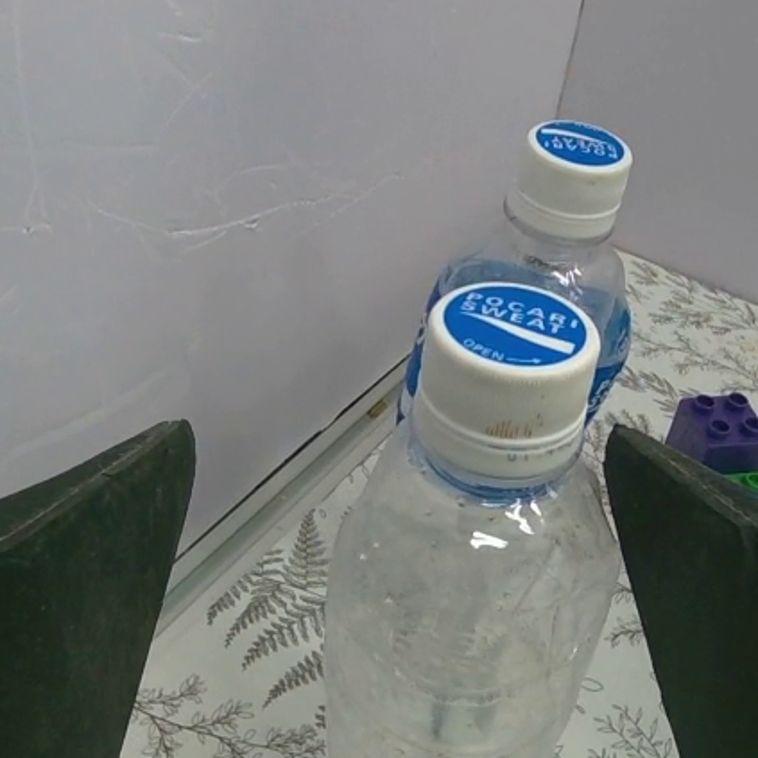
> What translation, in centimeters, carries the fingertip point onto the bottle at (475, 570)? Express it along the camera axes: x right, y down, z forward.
(1.6, 2.7, -0.1)
